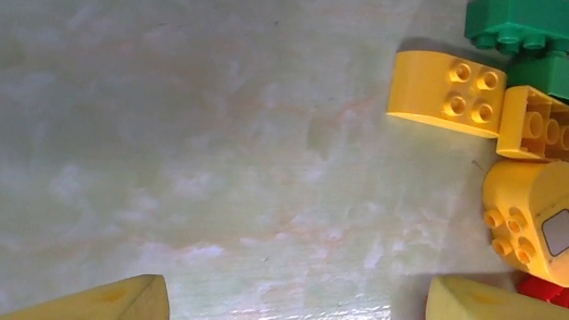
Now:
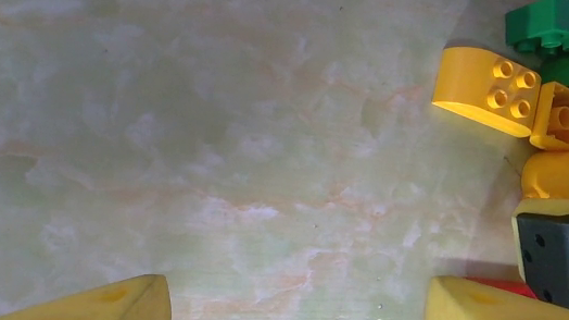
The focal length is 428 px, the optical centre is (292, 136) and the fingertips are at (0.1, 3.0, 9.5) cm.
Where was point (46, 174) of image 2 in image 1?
out of view
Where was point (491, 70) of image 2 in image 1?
[446, 74]
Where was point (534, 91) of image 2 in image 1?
[497, 93]
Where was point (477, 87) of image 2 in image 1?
[432, 95]
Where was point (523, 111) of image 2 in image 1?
[486, 116]
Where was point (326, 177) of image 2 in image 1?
[273, 207]
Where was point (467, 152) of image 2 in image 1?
[430, 161]
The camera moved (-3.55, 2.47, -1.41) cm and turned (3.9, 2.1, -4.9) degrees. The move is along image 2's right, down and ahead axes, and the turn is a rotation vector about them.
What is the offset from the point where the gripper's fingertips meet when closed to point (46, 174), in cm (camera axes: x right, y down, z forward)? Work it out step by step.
Same point in image 1: out of view, so can't triangulate
Depth by eye ≈ 16.8 cm
Right of the camera = (x - centre x) * depth / focal length = (46 - 292) * 16.8 / 428 = -9.7 cm
Down from the camera = (y - centre y) * depth / focal length = (174 - 136) * 16.8 / 428 = 1.5 cm
From the fingertips = (right, down, depth) - fingertips = (-9.7, 1.5, 16.8) - (0.1, 3.0, 9.5) = (-9.8, -1.5, 7.3) cm
If I closed now, would that point be between the fingertips? no
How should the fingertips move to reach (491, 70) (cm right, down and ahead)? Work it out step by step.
Same point in image 1: (446, 74)
Lens distortion: small
With the camera's turn undone = (446, 74) rotated by (-3.9, -2.1, 4.9) degrees = (431, 116)
Disparity in x = 431 - 491 = -60 px
Pixels from centre = 431 - 292 = 139 px
Depth = (focal length * move right - pixels from centre * move ahead) / disparity = (428 * (-3.55) - 139 * (-1.41)) / (-60) = (-1519.4 - (-195.99)) / (-60) = -1323.41 / (-60) = 22.1 cm
Right of the camera = (x - centre x) * depth / focal length = (491 - 292) * 22.1 / 428 = 10.3 cm
Down from the camera = (y - centre y) * depth / focal length = (70 - 136) * 22.1 / 428 = -3.4 cm
From the fingertips = (right, down, depth) - fingertips = (10.3, -3.4, 22.1) - (0.1, 3.0, 9.5) = (10.2, -6.4, 12.6) cm
If I closed now, would that point be between the fingertips? no
